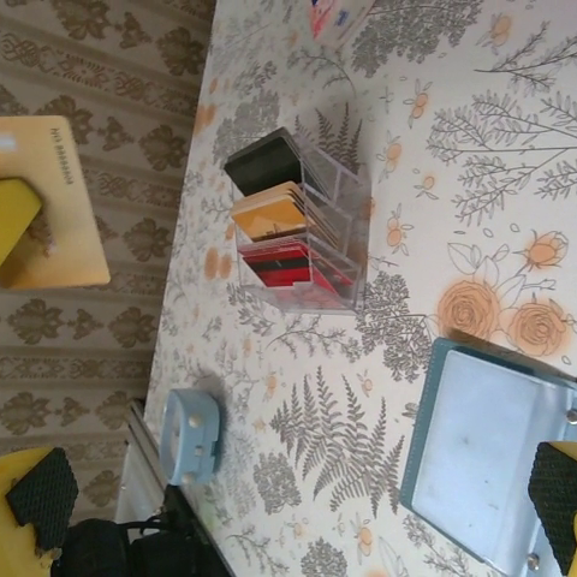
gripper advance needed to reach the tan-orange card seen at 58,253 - 141 mm
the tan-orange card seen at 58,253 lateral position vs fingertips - left 115 mm
